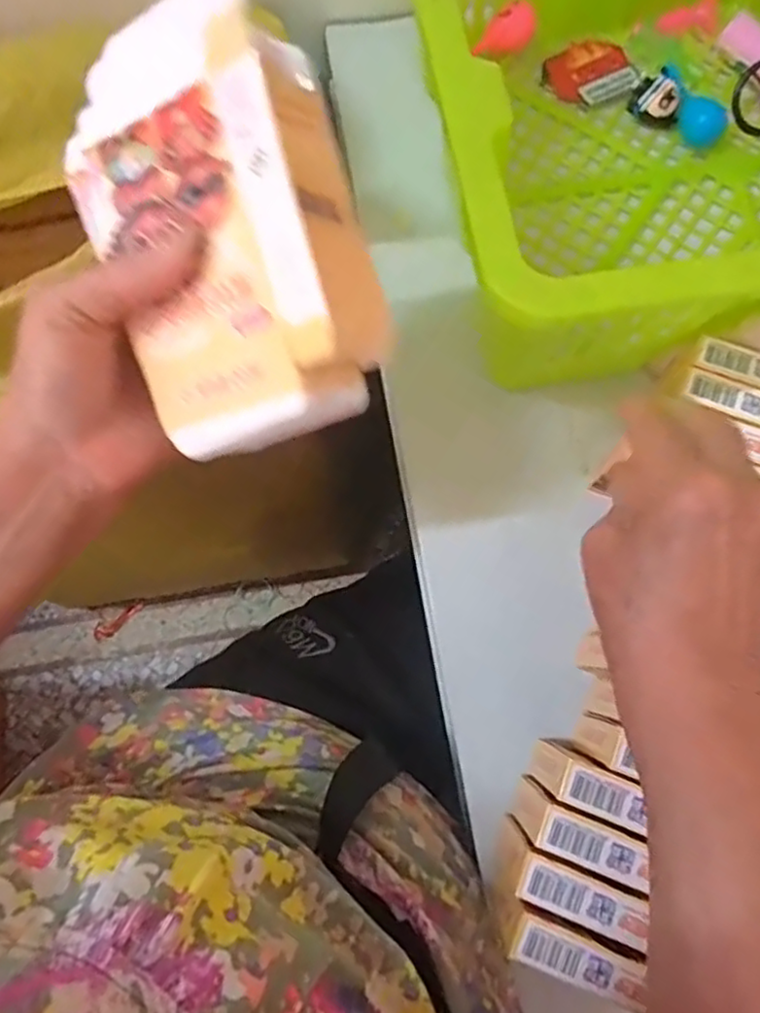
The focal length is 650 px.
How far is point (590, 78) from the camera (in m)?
0.472
